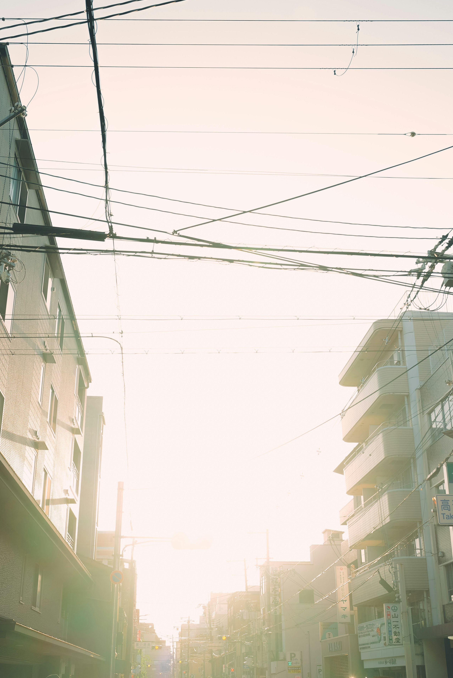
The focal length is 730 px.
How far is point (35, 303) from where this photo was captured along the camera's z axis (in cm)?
2289

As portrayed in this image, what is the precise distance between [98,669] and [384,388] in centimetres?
2005

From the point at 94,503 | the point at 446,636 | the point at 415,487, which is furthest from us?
the point at 94,503

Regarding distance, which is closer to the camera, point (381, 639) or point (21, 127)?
point (21, 127)

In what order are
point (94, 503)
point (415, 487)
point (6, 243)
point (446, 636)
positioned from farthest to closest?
point (94, 503)
point (415, 487)
point (446, 636)
point (6, 243)

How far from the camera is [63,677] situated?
28.0 meters

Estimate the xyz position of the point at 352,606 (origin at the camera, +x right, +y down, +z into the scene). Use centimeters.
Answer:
(689, 1470, 3903)

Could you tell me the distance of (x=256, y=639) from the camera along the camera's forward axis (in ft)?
239

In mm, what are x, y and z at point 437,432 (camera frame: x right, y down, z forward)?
(9110, 4052, 31156)

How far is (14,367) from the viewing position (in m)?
20.0

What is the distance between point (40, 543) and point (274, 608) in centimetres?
4830

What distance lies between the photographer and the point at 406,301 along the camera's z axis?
1674 centimetres

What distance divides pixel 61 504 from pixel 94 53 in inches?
913

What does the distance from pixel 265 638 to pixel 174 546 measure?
169 ft

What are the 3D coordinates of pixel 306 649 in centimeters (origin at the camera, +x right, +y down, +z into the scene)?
(700, 2711, 6195)

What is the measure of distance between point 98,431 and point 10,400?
2442cm

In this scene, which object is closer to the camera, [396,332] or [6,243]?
[6,243]

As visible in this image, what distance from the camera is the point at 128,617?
2185 inches

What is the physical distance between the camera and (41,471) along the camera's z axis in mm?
24491

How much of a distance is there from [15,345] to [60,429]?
9.47 meters

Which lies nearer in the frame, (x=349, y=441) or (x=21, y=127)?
(x=21, y=127)

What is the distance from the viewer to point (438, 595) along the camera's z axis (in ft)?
96.6

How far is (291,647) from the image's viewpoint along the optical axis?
62176mm
